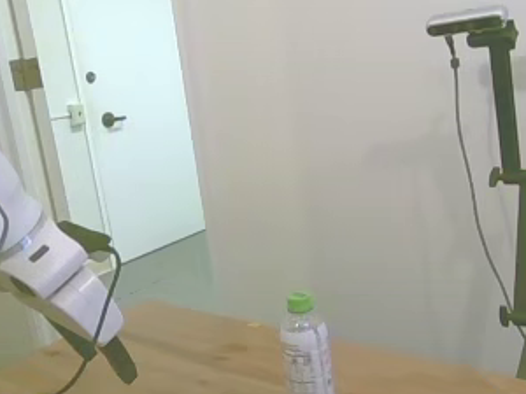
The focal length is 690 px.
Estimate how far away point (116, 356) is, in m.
0.774
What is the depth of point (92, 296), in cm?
69.2
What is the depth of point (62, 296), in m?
0.683
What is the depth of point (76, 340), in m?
0.847
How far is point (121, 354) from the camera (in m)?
0.780
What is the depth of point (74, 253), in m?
0.689
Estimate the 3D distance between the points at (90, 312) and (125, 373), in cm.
13.4
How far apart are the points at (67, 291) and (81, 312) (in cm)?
2.5
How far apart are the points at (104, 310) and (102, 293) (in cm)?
1.8
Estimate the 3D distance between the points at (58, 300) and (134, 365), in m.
0.158
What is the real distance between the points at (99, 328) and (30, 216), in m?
0.133
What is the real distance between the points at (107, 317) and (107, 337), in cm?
2.0
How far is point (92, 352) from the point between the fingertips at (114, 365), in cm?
4.2
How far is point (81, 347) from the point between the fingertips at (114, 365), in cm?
4.9
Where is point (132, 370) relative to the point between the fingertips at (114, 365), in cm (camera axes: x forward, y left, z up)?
-4.2, -2.8, 0.2
